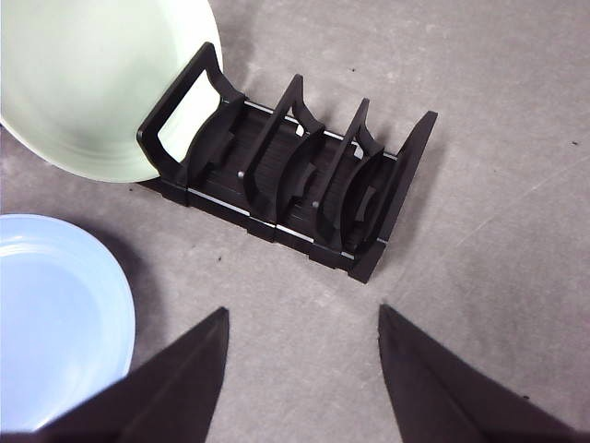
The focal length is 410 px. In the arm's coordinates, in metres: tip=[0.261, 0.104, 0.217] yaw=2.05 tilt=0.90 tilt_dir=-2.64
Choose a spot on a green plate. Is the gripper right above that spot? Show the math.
Green plate: at (93, 83)
Spot straight below the gripper: (307, 405)
Gap right in the picture ≈ -0.165 m
Gap up in the picture ≈ 0.214 m
Picture right, in the arm's axes = (cos(yaw), sin(yaw)) = (cos(2.05), sin(2.05)) = (-0.461, 0.887)
Picture up, in the arm's axes = (-sin(yaw), cos(yaw)) = (-0.887, -0.461)
Move = gap right × picture right + gap up × picture up = -0.165 × (-0.461, 0.887) + 0.214 × (-0.887, -0.461) = (-0.114, -0.245) m
Target = tip + move = (0.261, 0.104) + (-0.114, -0.245) = (0.147, -0.141) m
Distance to move = √((-0.114)² + (-0.245)²) = 0.270 m
Lined up (within 0.02 m)? 0.270 ≥ 0.02, so no
